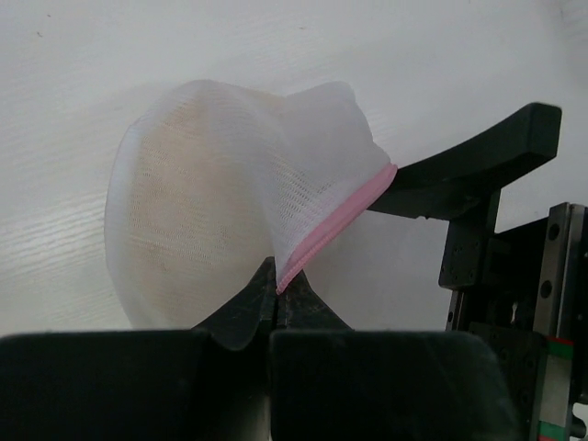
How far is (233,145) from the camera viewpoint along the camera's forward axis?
0.241 m

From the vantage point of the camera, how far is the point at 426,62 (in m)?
0.304

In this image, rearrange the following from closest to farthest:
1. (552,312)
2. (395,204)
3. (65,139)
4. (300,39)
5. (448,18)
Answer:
(552,312) < (395,204) < (65,139) < (300,39) < (448,18)

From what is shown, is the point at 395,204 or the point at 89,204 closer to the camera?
the point at 395,204

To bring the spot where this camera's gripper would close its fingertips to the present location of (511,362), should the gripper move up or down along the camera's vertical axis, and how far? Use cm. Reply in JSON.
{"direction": "down", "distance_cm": 3.1}

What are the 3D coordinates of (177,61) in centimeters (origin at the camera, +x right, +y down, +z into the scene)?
(-8.6, -12.0, 25.9)

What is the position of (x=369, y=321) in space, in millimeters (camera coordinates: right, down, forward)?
(62, 80, 303)

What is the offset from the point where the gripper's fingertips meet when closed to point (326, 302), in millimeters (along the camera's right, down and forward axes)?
(30, 47, 144)

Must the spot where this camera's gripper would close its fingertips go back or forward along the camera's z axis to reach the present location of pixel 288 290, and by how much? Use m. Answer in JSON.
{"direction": "back", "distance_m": 0.045}

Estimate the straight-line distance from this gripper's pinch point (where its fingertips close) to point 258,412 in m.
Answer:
0.085

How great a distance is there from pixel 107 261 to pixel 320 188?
0.604ft

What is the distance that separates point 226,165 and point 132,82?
92 millimetres

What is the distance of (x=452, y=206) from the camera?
18.2 cm

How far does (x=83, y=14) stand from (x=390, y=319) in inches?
12.85

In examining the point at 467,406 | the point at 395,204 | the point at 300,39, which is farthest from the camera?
the point at 300,39

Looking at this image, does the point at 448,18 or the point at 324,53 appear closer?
the point at 324,53

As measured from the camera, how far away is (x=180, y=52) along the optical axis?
10.22 inches

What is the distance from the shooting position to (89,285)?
0.252 m

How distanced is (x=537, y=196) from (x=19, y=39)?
1.427ft

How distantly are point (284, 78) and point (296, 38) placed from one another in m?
0.033

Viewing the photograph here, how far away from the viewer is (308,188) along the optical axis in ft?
0.474

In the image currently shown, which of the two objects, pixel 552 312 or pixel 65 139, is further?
pixel 65 139

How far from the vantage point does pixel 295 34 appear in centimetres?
27.8

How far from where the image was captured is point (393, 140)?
0.984 ft

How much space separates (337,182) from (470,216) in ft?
0.268

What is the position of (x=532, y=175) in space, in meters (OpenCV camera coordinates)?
(0.222, -0.048, 0.335)

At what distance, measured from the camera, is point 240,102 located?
0.248 metres
